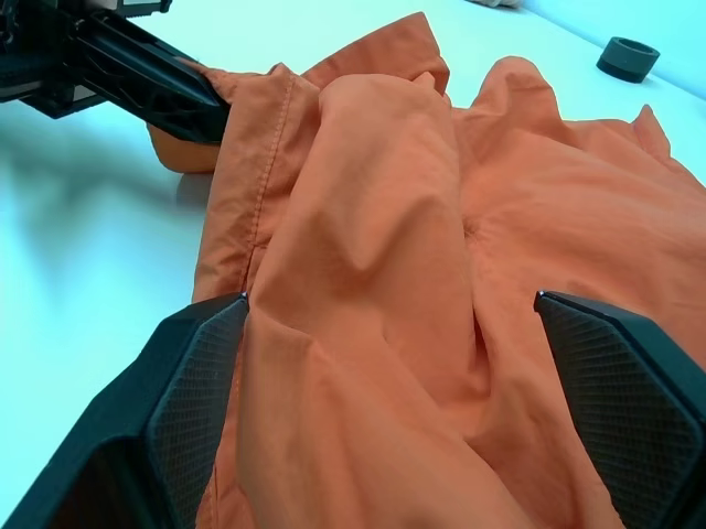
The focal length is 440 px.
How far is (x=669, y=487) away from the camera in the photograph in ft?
0.201

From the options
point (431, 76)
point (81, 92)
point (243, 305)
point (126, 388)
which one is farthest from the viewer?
point (431, 76)

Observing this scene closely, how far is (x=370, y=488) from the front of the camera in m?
0.094

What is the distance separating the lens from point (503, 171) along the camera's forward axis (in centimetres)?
24.6

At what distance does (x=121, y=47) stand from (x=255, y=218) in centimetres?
10.9

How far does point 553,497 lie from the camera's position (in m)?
0.111

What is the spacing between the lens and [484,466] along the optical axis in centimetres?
10.4

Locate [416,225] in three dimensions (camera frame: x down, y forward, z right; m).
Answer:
(-0.013, 0.148, 0.022)

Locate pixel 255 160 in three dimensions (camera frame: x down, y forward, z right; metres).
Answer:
(-0.032, 0.136, -0.030)

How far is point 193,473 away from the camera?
6.9cm

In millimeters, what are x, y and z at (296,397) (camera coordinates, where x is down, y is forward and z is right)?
(31, 100, -13)

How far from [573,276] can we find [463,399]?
81 mm

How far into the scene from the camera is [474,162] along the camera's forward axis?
25.0 cm

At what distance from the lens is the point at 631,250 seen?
7.11 inches

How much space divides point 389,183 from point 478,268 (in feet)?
0.183

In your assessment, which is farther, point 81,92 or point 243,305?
point 81,92

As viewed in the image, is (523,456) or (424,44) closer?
(523,456)

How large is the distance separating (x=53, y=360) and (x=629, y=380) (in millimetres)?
154

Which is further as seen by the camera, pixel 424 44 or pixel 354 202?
pixel 424 44

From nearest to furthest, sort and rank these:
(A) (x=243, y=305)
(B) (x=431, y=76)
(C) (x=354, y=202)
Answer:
(A) (x=243, y=305), (C) (x=354, y=202), (B) (x=431, y=76)

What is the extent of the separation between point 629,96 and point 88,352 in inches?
22.08

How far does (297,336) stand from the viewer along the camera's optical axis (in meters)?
0.108

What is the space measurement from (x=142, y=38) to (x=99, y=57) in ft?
0.063
